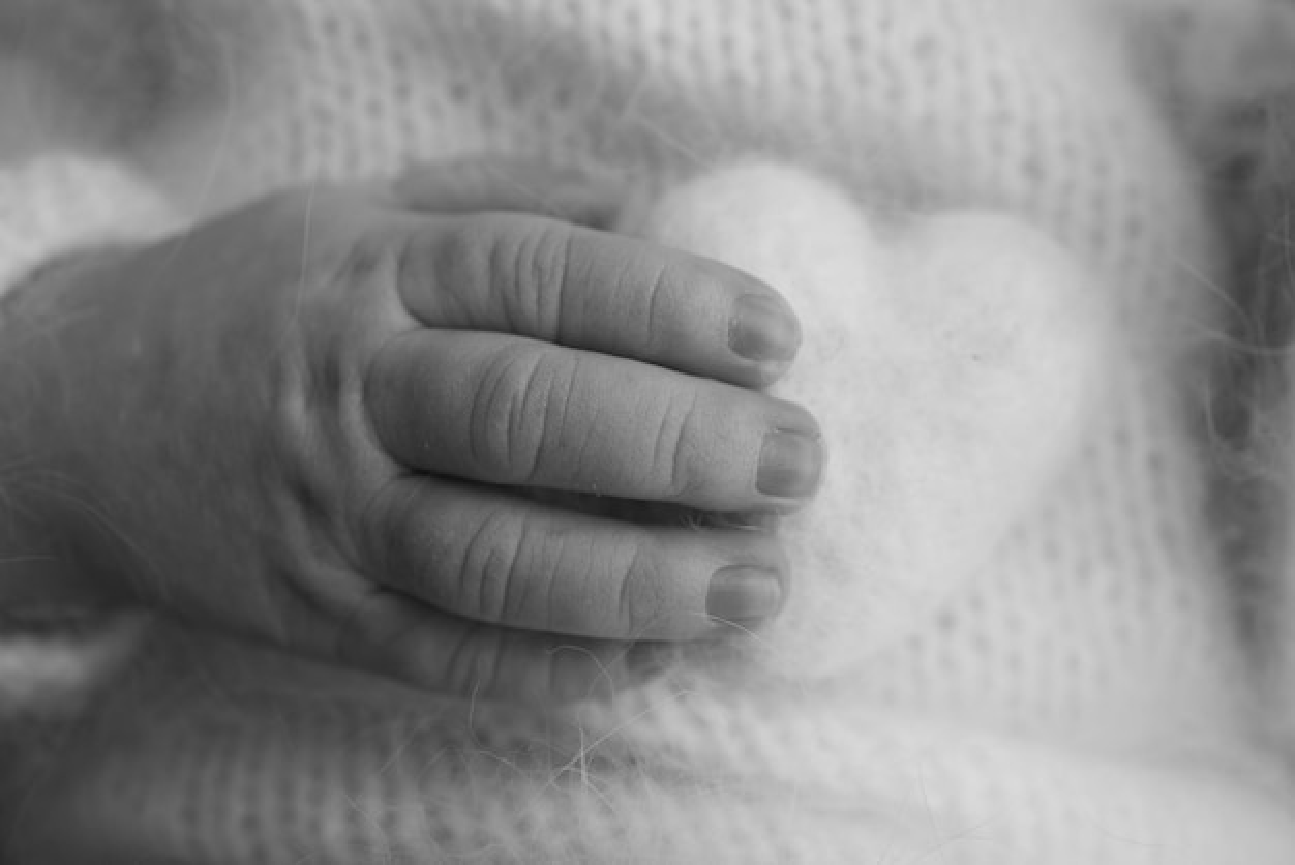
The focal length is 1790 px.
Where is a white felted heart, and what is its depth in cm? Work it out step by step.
Pixel: (902, 392)
Opposite edges: (832, 185), (931, 611)
Apparent size = sqrt((931 - 832)**2 + (611 - 185)**2) = 437 px
Physical size ~ 3.0 cm
Depth = focal length * physical size / apparent size = 1790 * 3.0 / 437 = 12.3 cm
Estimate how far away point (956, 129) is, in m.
0.133
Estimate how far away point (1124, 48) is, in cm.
13.7
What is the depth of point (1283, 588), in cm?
13.1
